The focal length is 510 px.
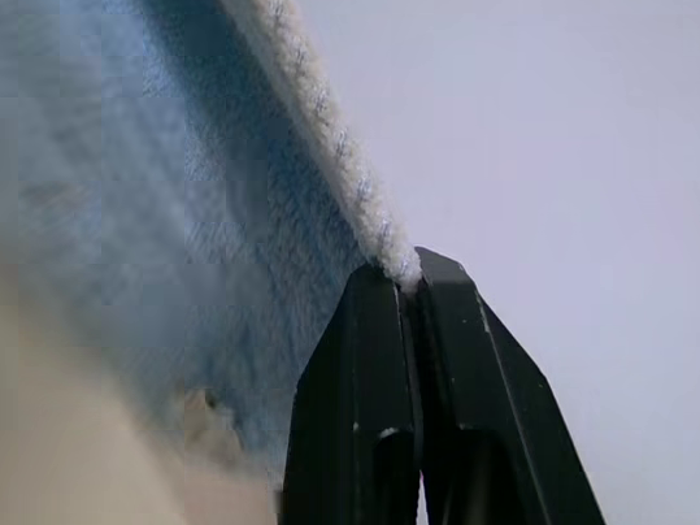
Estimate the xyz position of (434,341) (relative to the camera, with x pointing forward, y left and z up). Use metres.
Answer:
(0.068, -0.011, -0.010)

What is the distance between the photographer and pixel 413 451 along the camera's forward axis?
6.1cm

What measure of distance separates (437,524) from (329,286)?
4.6 centimetres

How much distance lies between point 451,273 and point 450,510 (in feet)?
0.111

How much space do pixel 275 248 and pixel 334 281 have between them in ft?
0.052

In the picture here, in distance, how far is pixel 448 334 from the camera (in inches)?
2.71

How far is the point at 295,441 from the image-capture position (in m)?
0.062

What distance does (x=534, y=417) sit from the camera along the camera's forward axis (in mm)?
63

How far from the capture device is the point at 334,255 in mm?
95

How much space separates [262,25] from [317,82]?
0.44 inches

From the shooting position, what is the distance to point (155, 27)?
0.104m

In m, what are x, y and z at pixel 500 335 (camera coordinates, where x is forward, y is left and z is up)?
(0.071, -0.021, -0.010)

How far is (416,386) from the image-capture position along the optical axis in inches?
2.65

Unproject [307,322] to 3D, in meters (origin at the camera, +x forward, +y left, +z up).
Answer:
(0.105, 0.009, -0.012)

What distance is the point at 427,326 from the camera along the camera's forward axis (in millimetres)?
71

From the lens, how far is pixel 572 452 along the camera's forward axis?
0.062m
